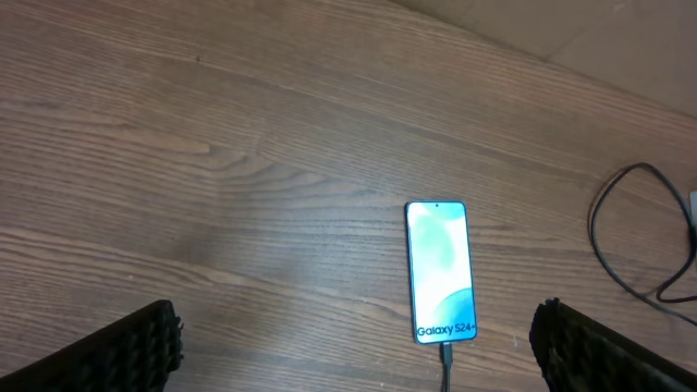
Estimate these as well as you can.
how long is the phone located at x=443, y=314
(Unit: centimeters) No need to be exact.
It comes to about 16 cm.
